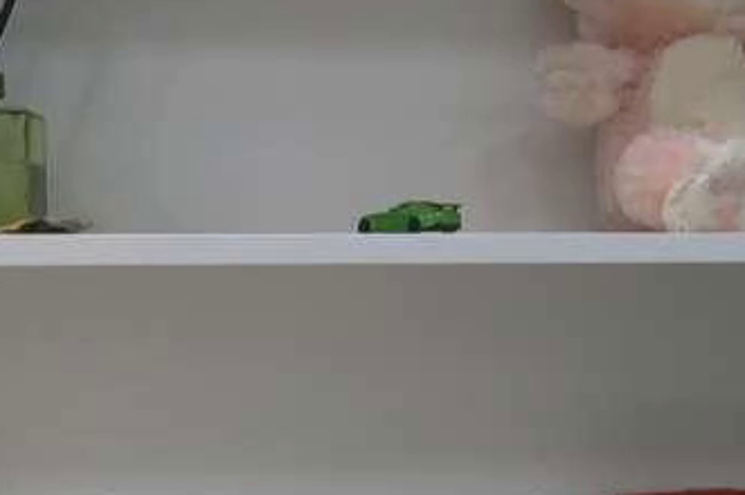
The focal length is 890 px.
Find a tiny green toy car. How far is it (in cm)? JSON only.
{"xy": [415, 217], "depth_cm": 61.9}
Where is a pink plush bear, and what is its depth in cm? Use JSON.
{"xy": [685, 93], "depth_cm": 66.1}
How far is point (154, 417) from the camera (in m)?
0.771
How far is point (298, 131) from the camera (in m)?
0.762
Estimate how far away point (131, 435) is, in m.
0.771
